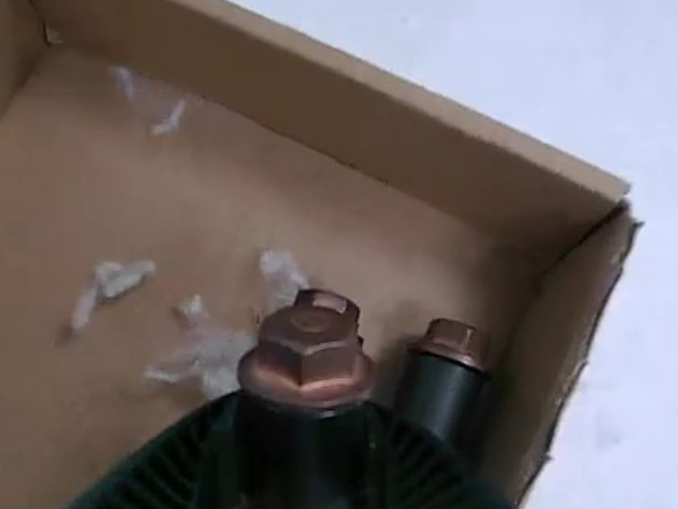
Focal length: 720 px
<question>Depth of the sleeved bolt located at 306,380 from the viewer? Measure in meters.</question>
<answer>0.113 m.</answer>
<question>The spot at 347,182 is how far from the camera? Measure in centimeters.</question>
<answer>19.4 cm.</answer>
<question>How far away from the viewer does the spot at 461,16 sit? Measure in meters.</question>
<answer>0.213 m.</answer>
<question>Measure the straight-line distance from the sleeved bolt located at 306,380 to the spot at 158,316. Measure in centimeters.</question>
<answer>7.9 cm.</answer>
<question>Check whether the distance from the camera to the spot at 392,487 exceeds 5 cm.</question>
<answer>Yes.</answer>
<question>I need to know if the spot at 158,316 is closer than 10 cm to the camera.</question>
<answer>No.</answer>
